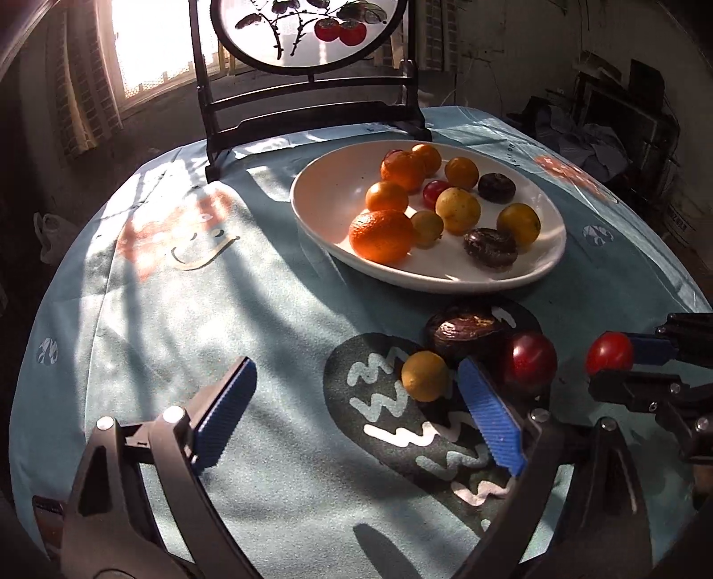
Is the white plate at pixel (320, 209) located more distant from the camera compared to point (478, 405)? Reply YES or NO. YES
does the dark wooden stand at pixel (312, 120) sit further than 80 centimetres away from the lens
Reply YES or NO. NO
Of the dark wrinkled fruit at pixel (463, 330) and point (432, 254), which has the smaller depth? the dark wrinkled fruit at pixel (463, 330)
I'm trying to figure out if the small yellow fruit at pixel (424, 376) or the cloth-covered table at pixel (178, 311) is closer to the camera. Which? the small yellow fruit
Is point (517, 415) less than 14 centimetres out from the lens? Reply YES or NO. YES
Say the depth of the dark red plum at pixel (530, 356). No need to be exact. about 12 centimetres
